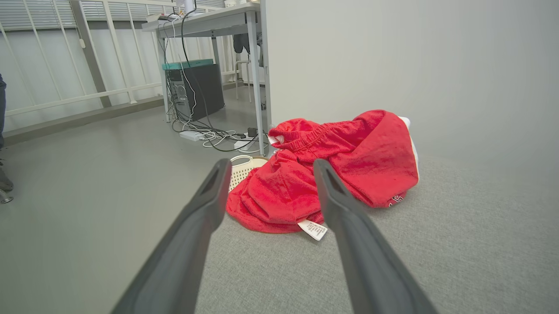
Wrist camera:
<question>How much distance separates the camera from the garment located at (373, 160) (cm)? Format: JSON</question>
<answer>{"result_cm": 28.9}</answer>
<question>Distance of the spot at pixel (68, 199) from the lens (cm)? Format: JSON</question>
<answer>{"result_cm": 107.9}</answer>
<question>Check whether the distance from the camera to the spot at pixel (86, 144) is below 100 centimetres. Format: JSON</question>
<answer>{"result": false}</answer>
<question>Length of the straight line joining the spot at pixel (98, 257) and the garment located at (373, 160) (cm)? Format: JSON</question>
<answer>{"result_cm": 94.0}</answer>
